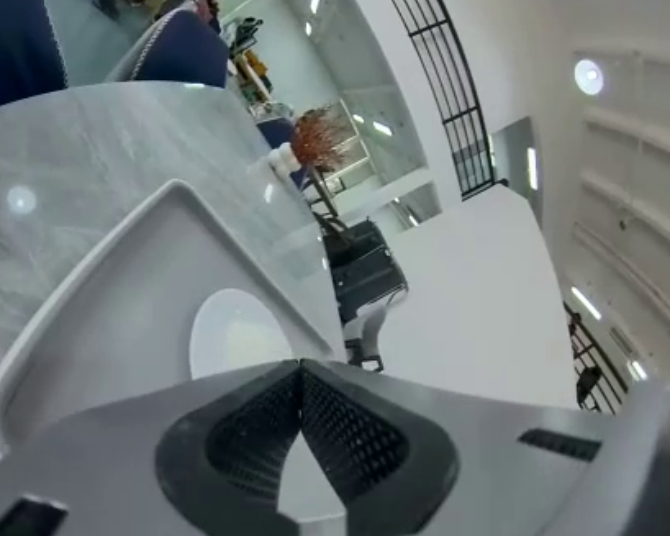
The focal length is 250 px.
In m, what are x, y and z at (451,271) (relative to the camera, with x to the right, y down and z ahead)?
(1.665, 0.068, 3.477)

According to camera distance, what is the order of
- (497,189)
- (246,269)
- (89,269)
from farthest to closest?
1. (497,189)
2. (246,269)
3. (89,269)

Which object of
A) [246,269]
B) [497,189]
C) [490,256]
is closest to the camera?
[246,269]

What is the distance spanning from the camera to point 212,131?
0.380 m

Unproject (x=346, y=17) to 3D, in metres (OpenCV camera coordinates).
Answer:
(0.334, -3.837, 2.737)

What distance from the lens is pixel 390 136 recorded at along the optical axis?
4473mm

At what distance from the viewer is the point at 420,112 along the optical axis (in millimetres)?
3281

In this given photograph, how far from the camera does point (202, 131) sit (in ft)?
1.135

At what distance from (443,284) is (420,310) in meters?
0.507

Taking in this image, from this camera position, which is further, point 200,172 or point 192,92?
point 192,92

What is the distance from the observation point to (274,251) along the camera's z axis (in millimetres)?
443

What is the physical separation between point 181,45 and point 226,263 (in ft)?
1.481

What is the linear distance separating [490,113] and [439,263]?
266.4cm

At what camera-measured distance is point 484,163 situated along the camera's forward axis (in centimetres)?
399.9

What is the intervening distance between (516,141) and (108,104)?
5.950 metres

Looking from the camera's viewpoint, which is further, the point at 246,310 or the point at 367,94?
the point at 367,94

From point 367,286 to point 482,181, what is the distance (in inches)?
122.96

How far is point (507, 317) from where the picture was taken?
9.017 ft

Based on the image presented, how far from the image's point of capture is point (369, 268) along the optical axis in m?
3.427

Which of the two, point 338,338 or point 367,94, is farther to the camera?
point 367,94

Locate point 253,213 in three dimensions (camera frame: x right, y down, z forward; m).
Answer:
(-0.145, -0.095, 0.415)

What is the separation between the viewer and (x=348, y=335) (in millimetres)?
1441

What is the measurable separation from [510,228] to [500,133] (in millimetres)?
2054
